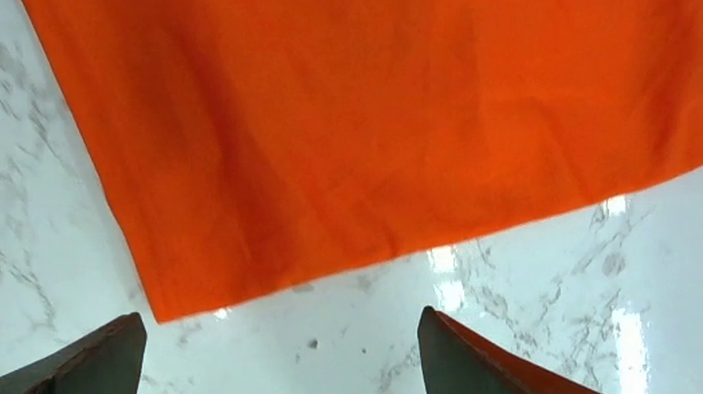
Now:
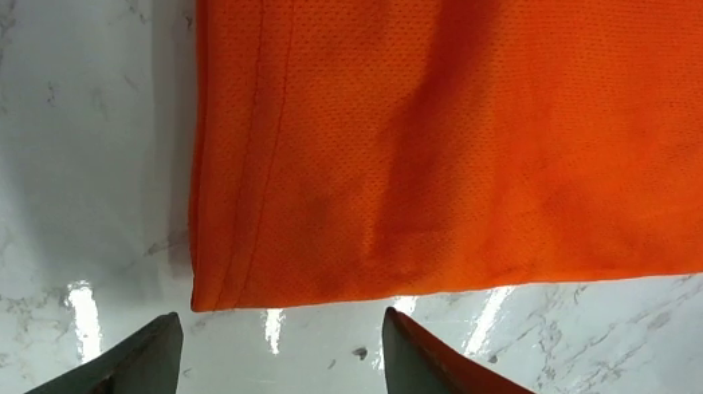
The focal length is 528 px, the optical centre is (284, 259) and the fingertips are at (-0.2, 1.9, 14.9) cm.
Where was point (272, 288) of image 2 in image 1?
[200, 297]
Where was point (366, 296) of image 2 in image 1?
[268, 291]
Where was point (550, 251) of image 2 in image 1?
[403, 225]
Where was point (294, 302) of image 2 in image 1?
[221, 305]
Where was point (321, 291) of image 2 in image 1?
[233, 294]
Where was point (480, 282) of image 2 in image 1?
[350, 261]
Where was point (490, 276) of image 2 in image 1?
[354, 257]
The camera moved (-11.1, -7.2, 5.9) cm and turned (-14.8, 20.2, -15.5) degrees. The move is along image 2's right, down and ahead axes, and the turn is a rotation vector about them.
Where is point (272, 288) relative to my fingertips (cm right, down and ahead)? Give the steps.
Same point in image 1: (200, 297)
Lens distortion: small
With the camera's turn undone = (200, 297) rotated by (14.8, -20.2, 15.5) degrees = (-3, 99)
Shift in x = -3 - 272 = -275 px
Pixels from centre = -3 - 284 = -287 px
Depth = (focal length · move right - pixels from centre · move ahead) / shift = (528 · (-11.1) - (-287) · 5.9) / (-275) = (-5860.8 - (-1693.3)) / (-275) = -4167.5 / (-275) = 15.2 cm
Right of the camera = (x - centre x) · depth / focal length = (272 - 284) · 15.2 / 528 = -0.3 cm
Down from the camera = (y - centre y) · depth / focal length = (288 - 259) · 15.2 / 528 = 0.8 cm
From the fingertips = (right, down, depth) - fingertips = (-0.3, 0.8, 15.2) - (-0.2, 1.9, 14.9) = (-0.1, -1.1, 0.3) cm
Between the fingers? maybe
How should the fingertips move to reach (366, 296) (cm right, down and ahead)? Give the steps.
Same point in image 1: (268, 291)
Lens distortion: small
With the camera's turn undone = (268, 291) rotated by (14.8, -20.2, 15.5) degrees = (81, 117)
Shift in x = 81 - 366 = -285 px
Pixels from centre = 81 - 284 = -203 px
Depth = (focal length · move right - pixels from centre · move ahead) / shift = (528 · (-11.1) - (-203) · 5.9) / (-285) = (-5860.8 - (-1197.7)) / (-285) = -4663.1 / (-285) = 16.4 cm
Right of the camera = (x - centre x) · depth / focal length = (366 - 284) · 16.4 / 528 = 2.5 cm
Down from the camera = (y - centre y) · depth / focal length = (296 - 259) · 16.4 / 528 = 1.1 cm
From the fingertips = (right, down, depth) - fingertips = (2.5, 1.1, 16.4) - (-0.2, 1.9, 14.9) = (2.7, -0.8, 1.5) cm
Between the fingers? maybe
